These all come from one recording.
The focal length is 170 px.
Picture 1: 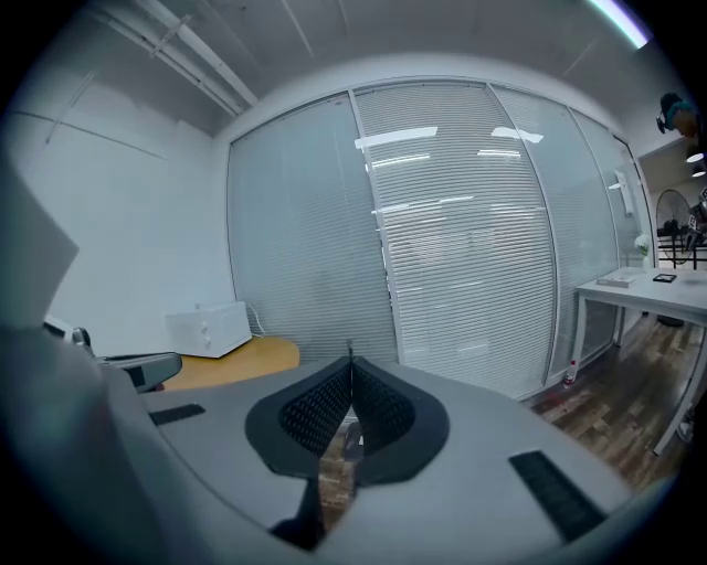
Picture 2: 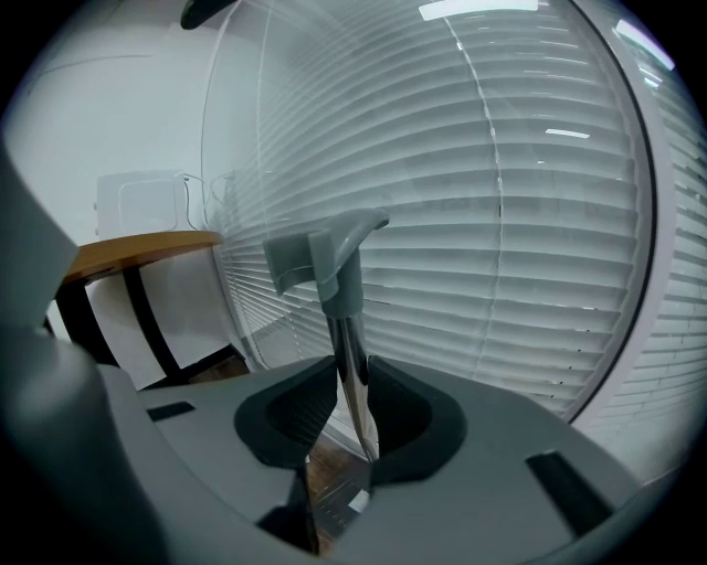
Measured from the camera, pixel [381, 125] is 141 mm away.
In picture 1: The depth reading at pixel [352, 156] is 766 mm.
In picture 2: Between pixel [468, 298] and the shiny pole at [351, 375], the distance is 131 mm.
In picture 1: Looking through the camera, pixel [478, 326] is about 697 mm away.
